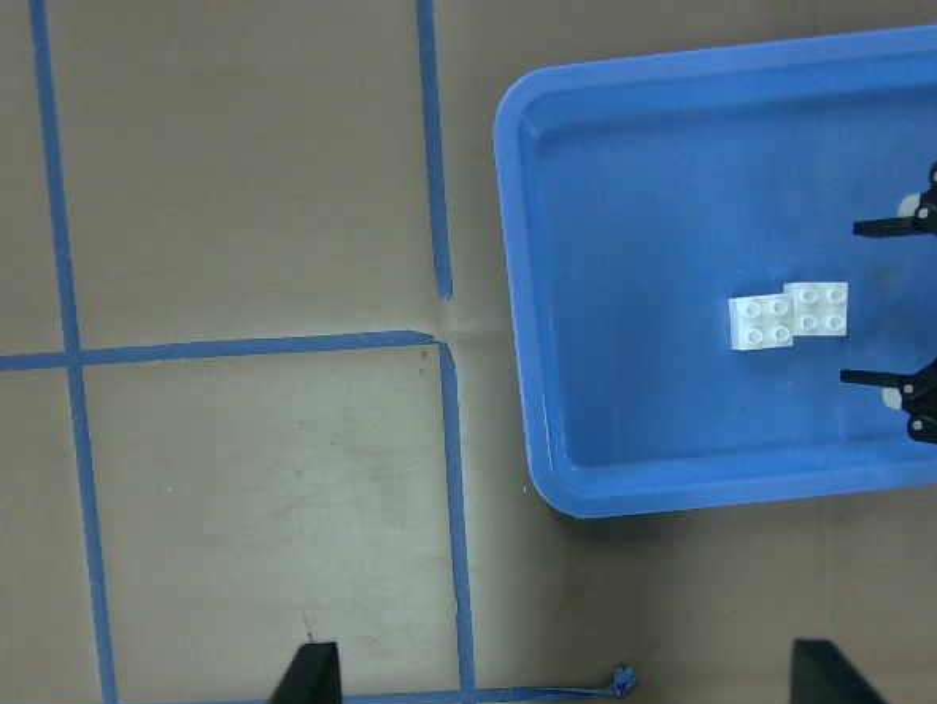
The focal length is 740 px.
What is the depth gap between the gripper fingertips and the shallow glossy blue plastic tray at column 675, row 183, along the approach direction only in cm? 31.6 cm
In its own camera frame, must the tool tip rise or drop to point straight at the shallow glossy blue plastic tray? up
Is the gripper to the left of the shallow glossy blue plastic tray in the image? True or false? true
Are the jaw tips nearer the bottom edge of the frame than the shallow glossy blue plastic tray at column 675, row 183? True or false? true
